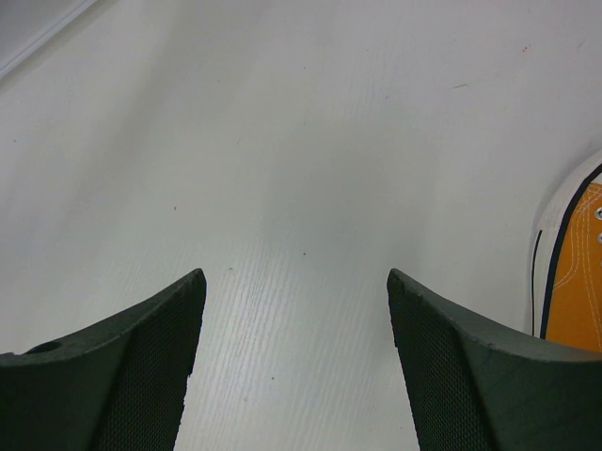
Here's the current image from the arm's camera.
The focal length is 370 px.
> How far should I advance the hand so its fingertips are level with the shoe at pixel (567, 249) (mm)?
~65 mm
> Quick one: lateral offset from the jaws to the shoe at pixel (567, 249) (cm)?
right: 18.4 cm
